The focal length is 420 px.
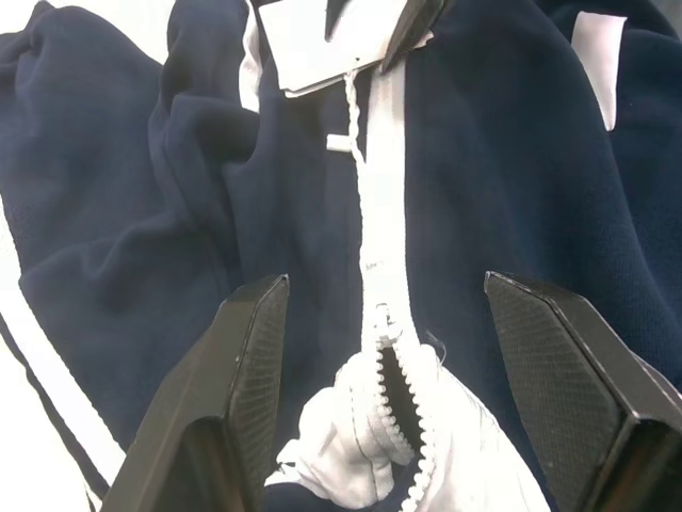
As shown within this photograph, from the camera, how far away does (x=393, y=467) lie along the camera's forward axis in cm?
12.3

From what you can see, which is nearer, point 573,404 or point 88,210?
point 573,404

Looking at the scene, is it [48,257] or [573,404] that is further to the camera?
[48,257]

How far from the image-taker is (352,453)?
122 mm

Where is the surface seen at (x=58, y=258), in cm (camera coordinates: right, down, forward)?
(-13.2, 0.1, 19.5)

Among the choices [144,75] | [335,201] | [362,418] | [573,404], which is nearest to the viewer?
[573,404]

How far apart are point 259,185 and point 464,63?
10.0 centimetres

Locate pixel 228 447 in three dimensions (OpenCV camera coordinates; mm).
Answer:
(-16, 28, 61)

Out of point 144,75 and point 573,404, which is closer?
point 573,404

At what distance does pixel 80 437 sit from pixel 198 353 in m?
0.13

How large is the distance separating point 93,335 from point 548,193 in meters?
0.19

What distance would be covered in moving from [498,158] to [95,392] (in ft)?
0.61

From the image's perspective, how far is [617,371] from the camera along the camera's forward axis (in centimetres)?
6.3

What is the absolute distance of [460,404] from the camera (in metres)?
0.11

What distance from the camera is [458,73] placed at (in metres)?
0.18

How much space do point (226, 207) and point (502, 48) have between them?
0.14 metres

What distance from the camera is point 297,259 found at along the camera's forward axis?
16.7cm

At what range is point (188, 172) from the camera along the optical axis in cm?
17.9

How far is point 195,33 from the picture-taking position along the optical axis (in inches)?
8.07

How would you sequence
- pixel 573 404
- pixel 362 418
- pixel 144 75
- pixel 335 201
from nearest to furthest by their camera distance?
pixel 573 404 → pixel 362 418 → pixel 335 201 → pixel 144 75

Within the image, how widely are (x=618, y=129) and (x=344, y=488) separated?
19.7 cm

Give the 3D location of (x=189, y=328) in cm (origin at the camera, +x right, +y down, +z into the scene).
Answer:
(-6.2, 2.9, 17.1)

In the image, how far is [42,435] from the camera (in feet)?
0.56
